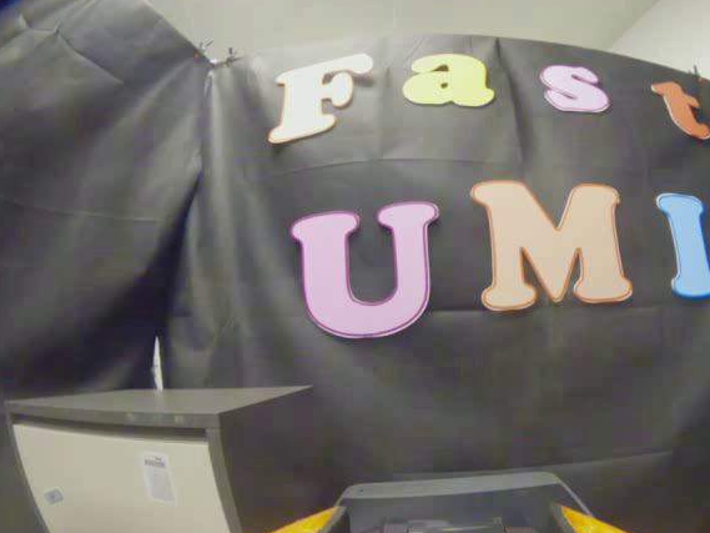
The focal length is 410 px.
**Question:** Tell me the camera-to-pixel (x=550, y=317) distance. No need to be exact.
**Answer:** 71cm.

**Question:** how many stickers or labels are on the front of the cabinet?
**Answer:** two

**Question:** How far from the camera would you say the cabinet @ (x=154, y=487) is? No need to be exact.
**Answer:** 32cm.

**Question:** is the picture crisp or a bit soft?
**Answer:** a bit soft and grainy

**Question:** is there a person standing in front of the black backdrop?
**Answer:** no

